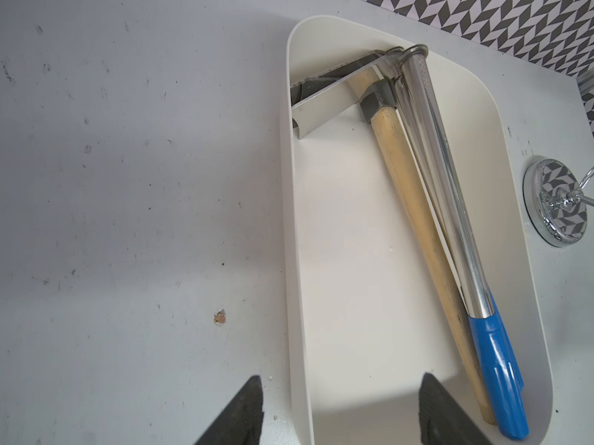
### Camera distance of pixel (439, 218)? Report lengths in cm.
The depth of pixel (439, 218) is 24.6 centimeters.

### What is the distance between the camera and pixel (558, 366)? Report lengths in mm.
The distance between the lens and pixel (558, 366) is 328 millimeters.

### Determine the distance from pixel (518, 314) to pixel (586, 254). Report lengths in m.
The estimated distance from pixel (586, 254) to pixel (518, 314) is 0.348 meters.

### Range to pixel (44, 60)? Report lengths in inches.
Pixel (44, 60) is at a depth of 9.3 inches.

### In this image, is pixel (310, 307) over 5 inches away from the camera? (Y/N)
Y.

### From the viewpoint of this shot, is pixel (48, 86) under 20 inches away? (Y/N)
Y.

